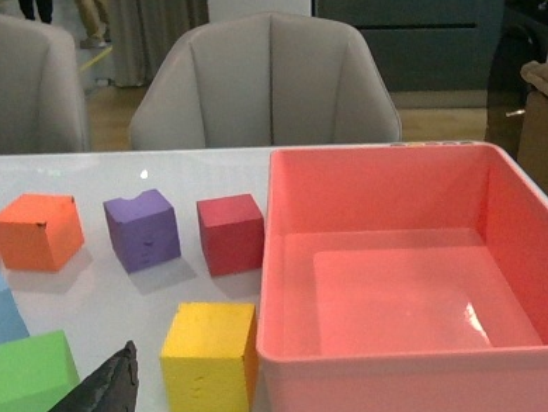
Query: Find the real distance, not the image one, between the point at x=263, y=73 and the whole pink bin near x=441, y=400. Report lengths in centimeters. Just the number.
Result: 83.8
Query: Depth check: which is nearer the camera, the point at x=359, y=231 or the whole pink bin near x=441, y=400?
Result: whole pink bin near x=441, y=400
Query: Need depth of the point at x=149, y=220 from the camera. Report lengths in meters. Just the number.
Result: 0.571
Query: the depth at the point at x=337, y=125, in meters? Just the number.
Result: 1.032
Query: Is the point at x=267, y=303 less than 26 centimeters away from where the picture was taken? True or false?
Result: False.
